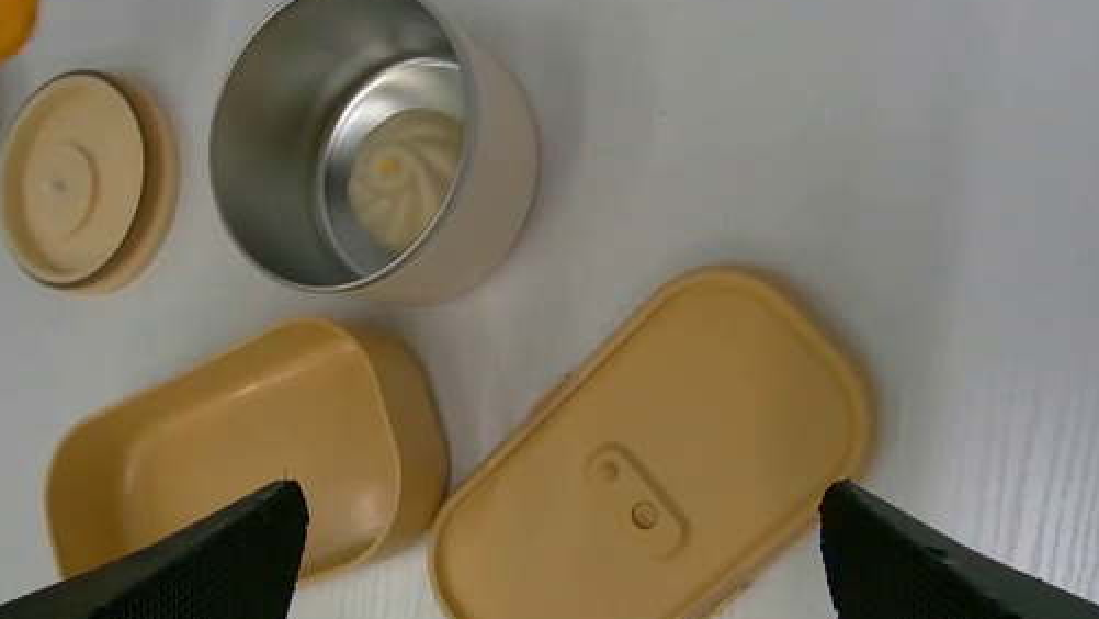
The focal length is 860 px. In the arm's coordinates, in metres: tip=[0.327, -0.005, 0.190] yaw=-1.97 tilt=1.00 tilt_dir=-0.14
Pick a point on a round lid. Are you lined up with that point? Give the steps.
Round lid: at (75, 152)
Spot straight below the gripper: (734, 470)
Offset right in the image ≈ -0.333 m
Offset up in the image ≈ 0.154 m
Image right, in the arm's axes = (cos(yaw), sin(yaw)) = (cos(-1.97), sin(-1.97)) = (-0.389, -0.921)
Image up, in the arm's axes = (-sin(yaw), cos(yaw)) = (0.921, -0.389)
Move = offset right · image right + offset up · image up = -0.333 · (-0.389, -0.921) + 0.154 · (0.921, -0.389) = (0.271, 0.247) m
Target = tip + move = (0.327, -0.005) + (0.271, 0.247) = (0.598, 0.242) m
Length of the move = √(0.271² + 0.247²) = 0.367 m
Lined up (within 0.02 m)? 0.367 ≥ 0.02, so no
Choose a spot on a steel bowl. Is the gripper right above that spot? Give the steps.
Steel bowl: at (352, 53)
Spot straight below the gripper: (734, 470)
Offset right in the image ≈ -0.151 m
Offset up in the image ≈ 0.167 m
Image right, in the arm's axes = (cos(yaw), sin(yaw)) = (cos(-1.97), sin(-1.97)) = (-0.389, -0.921)
Image up, in the arm's axes = (-sin(yaw), cos(yaw)) = (0.921, -0.389)
Move = offset right · image right + offset up · image up = -0.151 · (-0.389, -0.921) + 0.167 · (0.921, -0.389) = (0.213, 0.074) m
Target = tip + move = (0.327, -0.005) + (0.213, 0.074) = (0.540, 0.069) m
Length of the move = √(0.213² + 0.074²) = 0.225 m
Lined up (within 0.02 m)? 0.225 ≥ 0.02, so no
